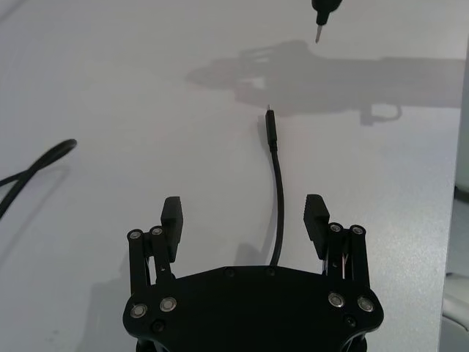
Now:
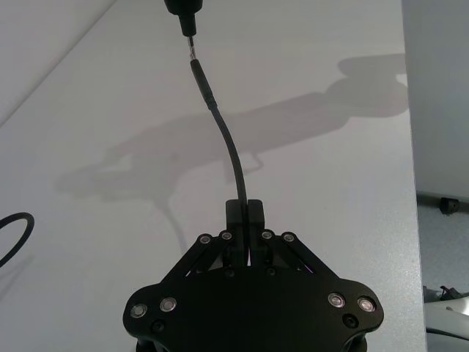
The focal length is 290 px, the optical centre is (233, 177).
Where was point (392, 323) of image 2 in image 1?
[411, 307]
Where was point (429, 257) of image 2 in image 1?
hidden
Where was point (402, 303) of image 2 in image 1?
[425, 288]
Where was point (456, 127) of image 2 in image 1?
out of view
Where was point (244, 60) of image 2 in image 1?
out of view
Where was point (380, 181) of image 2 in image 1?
[421, 160]
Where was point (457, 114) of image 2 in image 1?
out of view
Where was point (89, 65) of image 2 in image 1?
out of view
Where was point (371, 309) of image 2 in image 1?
on the gripper
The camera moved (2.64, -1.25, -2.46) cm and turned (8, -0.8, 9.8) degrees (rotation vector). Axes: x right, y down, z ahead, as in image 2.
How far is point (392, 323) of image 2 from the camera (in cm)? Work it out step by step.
Same point in image 1: (411, 307)
Lens distortion: small
Corrected for the turn = (411, 307) rotated by (-8, 0.8, -9.8) degrees = (454, 324)
Disparity in x = 454 − 392 = 62 px
Pixels from centre = 454 − 233 = 221 px
Depth = (focal length × move right − pixels from centre × move ahead) / disparity = (290 × 2.64 − 221 × (-2.46)) / 62 = (765.6 − (-543.66)) / 62 = 1309.26 / 62 = 21.1 cm
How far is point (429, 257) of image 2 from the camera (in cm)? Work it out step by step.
Same point in image 1: hidden, so can't triangulate
Depth ≈ 103.2 cm
